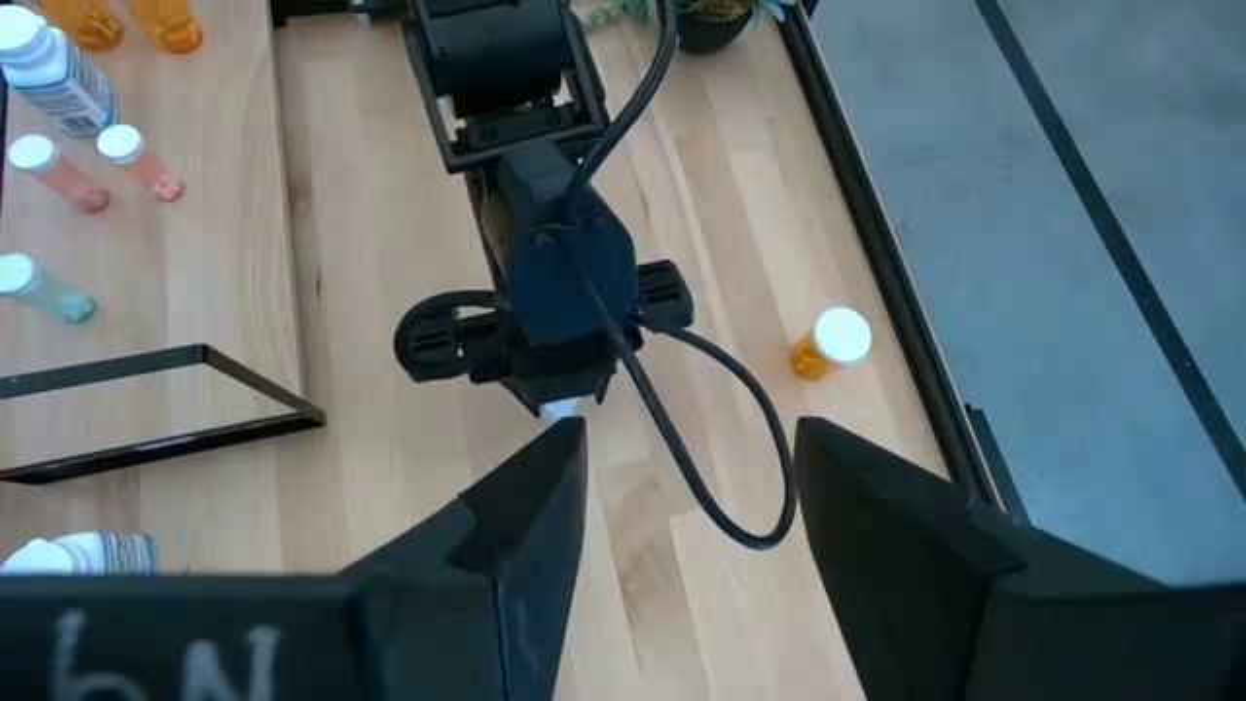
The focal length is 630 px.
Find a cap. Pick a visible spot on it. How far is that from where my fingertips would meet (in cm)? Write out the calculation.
Where the fingertips would meet: pixel (684, 451), depth ~ 10.9 cm
Cap: pixel (842, 330), depth ~ 48.7 cm
Forward = object depth - fingertip depth = 48.7 - 10.9 = 37.8 cm
Right of the fingertips ~ 15.9 cm
Down from the fingertips ~ -3.0 cm
Straight-line distance = sqrt(forward**2 + right**2 + down**2) = sqrt(37.8**2 + 15.9**2 + (-3.0)**2) = 41.1 cm
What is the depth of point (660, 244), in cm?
56.7
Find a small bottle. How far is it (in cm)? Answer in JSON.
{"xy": [36, 158], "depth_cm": 41.6}
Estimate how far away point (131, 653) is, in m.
0.034
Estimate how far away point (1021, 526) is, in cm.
6.8
